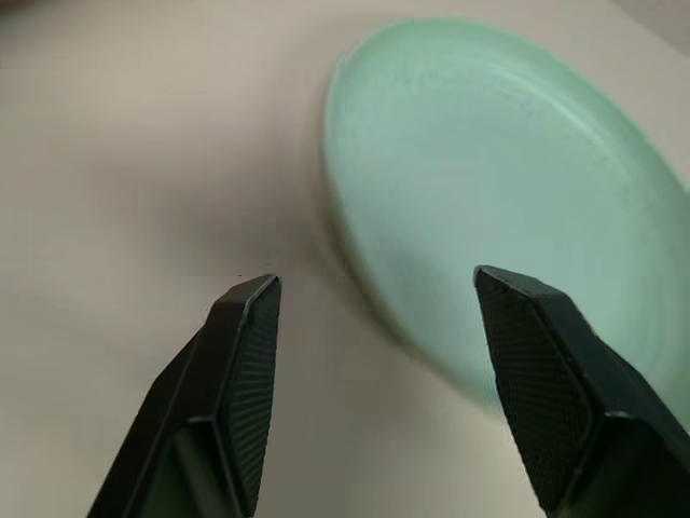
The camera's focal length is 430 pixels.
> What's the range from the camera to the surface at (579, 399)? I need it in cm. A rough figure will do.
Approximately 6 centimeters
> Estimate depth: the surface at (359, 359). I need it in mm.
Approximately 128 millimeters
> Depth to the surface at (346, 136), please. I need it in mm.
Approximately 167 millimeters
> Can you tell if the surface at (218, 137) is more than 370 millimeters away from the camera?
No
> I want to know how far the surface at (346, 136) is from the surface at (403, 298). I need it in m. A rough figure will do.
Approximately 0.07 meters
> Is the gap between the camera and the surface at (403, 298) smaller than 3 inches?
No
